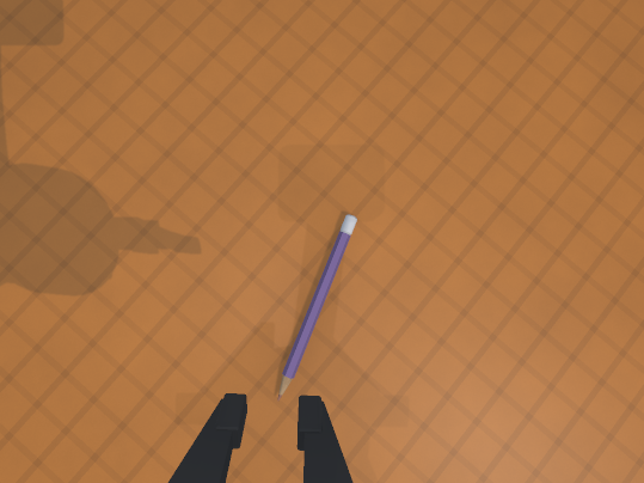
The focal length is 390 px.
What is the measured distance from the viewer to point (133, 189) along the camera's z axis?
232 millimetres

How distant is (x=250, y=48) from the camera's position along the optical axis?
24.5 centimetres

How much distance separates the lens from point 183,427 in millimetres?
224

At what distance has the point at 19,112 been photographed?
23.1 centimetres

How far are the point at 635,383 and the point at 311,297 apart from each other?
0.658ft

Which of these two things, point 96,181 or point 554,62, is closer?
point 96,181

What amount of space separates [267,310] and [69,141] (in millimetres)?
158

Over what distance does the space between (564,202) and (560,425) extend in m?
0.13

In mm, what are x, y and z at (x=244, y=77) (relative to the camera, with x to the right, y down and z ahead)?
(-49, -104, 244)

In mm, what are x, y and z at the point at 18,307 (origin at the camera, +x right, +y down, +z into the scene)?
(-176, 38, 222)

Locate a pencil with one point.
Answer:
(317, 303)

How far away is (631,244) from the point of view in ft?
0.83

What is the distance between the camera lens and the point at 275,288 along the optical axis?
0.769 ft

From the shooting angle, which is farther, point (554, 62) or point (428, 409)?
point (554, 62)

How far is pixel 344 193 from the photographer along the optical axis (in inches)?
9.55

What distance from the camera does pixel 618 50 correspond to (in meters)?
0.27

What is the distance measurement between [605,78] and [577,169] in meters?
0.07
